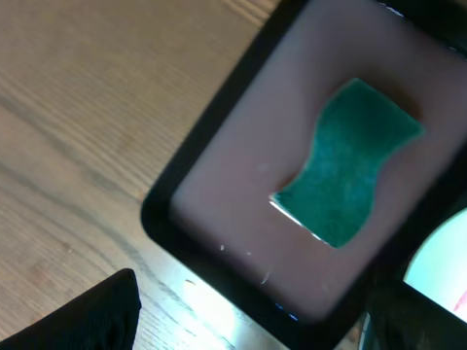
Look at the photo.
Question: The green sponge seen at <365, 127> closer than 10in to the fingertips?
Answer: Yes.

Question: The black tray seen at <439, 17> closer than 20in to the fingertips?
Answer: Yes.

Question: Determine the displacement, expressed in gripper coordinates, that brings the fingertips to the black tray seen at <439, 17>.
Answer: Right 5.5in; up 3.0in; forward 7.6in.

